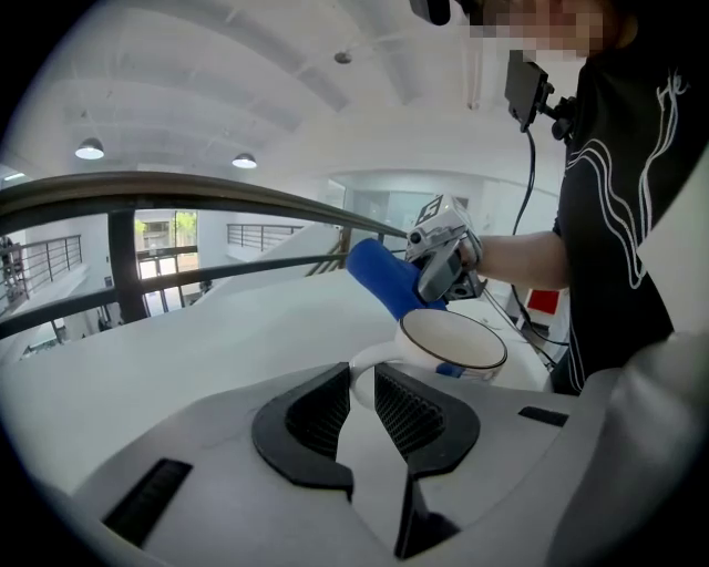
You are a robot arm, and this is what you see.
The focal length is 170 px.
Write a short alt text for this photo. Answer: Gripper's-eye view of a white mug and a blue object on a white table beside a railing.
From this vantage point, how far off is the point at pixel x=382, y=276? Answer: As far as I can tell, the point at pixel x=382, y=276 is 15 cm from the camera.
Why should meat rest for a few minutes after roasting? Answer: Resting helps the meat keep more of its juices when it is cut.
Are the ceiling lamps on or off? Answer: They are on.
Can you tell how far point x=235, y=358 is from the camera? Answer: The range from the camera to point x=235, y=358 is 17 cm.
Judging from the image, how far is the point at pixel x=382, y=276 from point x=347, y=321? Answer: The actual distance between the point at pixel x=382, y=276 and point x=347, y=321 is close to 18 cm.
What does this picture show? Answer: A fisheye view from a gripper shows its black jaws at the handle of a white mug on a white table, while a person in a black top uses another device to hold a blue object beside the mug, with railings and a bright indoor space behind.
